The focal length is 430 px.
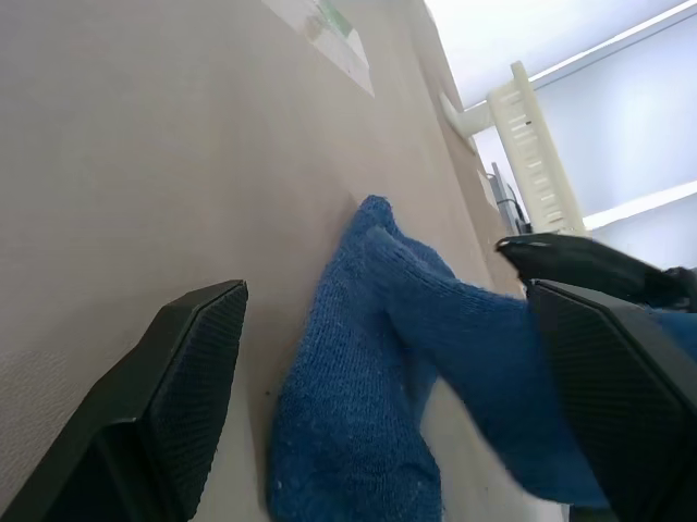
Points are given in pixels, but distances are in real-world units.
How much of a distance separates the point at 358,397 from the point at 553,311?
52mm

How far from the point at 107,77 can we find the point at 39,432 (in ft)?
0.250

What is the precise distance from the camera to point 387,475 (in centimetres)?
10.6

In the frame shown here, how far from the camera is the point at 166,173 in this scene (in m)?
0.101

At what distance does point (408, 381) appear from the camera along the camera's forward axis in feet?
0.460

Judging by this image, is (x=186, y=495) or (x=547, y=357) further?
(x=547, y=357)

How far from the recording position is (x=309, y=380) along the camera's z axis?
107mm

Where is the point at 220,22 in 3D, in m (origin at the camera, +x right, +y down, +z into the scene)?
(-0.043, -0.080, 0.140)

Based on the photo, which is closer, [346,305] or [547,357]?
[547,357]

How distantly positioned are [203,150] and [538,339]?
9.9cm

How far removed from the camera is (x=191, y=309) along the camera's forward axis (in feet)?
0.266

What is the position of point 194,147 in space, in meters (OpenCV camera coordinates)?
(-0.041, -0.031, 0.112)

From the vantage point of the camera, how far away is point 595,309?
0.076 m

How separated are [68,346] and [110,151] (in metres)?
0.044

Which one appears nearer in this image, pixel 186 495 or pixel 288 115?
pixel 186 495

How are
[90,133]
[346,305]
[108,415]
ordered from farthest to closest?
[346,305] > [90,133] > [108,415]

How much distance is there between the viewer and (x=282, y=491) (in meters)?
0.096

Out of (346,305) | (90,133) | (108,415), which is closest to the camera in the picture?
(108,415)

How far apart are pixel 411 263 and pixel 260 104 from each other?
0.074 meters

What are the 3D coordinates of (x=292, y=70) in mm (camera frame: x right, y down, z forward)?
(-23, -79, 173)

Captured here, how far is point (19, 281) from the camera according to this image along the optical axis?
6.8 centimetres

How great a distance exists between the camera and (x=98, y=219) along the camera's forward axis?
0.082 meters

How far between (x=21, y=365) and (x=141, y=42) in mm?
85
